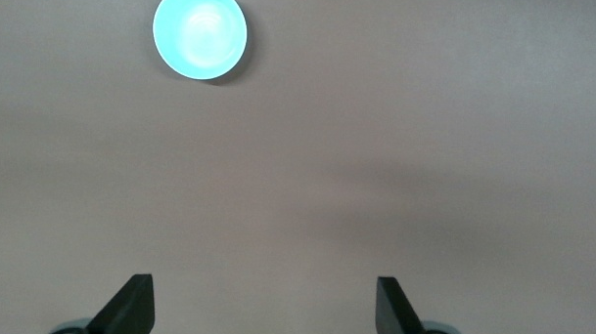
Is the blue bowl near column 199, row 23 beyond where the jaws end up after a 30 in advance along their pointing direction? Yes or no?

no

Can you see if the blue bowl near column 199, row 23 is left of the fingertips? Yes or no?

yes

